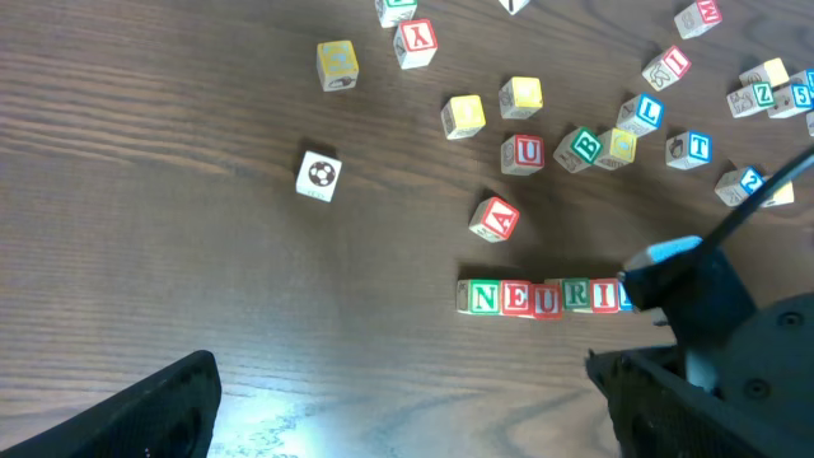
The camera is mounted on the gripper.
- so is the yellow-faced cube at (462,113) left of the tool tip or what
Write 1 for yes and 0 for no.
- 0
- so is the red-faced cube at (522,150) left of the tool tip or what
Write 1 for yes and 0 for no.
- 0
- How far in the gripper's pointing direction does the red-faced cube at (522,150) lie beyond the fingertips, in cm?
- About 31.1cm
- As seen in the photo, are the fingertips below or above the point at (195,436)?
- Above
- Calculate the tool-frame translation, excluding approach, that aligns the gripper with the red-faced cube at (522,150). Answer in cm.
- Right by 10.5cm, down by 3.2cm
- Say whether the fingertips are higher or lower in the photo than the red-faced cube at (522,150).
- Lower
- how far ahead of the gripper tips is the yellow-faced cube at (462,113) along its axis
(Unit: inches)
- About 12.4in
